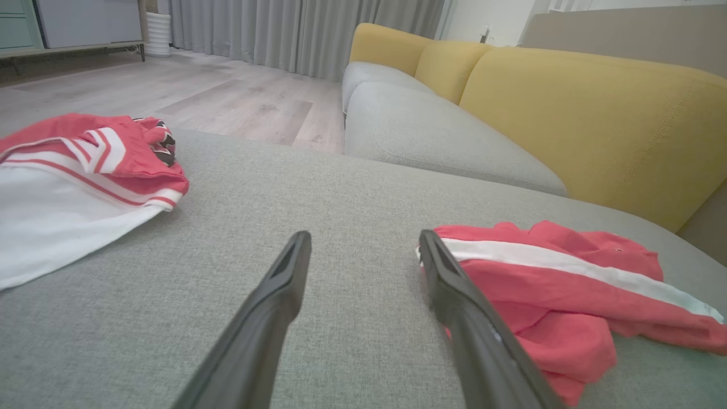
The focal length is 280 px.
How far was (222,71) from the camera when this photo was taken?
261.3cm

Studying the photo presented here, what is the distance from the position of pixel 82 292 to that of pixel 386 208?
0.257m

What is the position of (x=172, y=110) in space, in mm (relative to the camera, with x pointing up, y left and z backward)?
(585, 1044, -1480)

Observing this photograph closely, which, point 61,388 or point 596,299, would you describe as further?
point 596,299

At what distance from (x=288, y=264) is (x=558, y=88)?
1.120 meters

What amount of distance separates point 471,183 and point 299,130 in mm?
1382

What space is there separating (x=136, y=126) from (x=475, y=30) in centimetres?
269.0

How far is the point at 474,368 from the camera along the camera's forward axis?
0.210 feet

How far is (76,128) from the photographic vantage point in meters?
0.262

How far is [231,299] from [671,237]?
2.309 feet

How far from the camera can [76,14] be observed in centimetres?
154.9

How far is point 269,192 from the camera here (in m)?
0.293

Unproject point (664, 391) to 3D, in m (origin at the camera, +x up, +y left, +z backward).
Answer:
(-0.134, -0.231, -0.197)

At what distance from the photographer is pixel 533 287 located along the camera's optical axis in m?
0.189

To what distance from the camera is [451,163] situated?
65.9cm

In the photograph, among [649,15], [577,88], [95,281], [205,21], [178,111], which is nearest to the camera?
[95,281]

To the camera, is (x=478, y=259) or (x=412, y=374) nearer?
(x=412, y=374)

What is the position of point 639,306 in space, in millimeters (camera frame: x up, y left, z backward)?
(-69, -212, -205)

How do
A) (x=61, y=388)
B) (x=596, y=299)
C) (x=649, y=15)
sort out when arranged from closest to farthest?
(x=61, y=388)
(x=596, y=299)
(x=649, y=15)

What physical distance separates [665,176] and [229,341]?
3.088 feet

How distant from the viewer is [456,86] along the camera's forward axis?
5.405 feet

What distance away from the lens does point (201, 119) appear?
4.804 ft

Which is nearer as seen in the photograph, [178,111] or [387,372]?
[387,372]
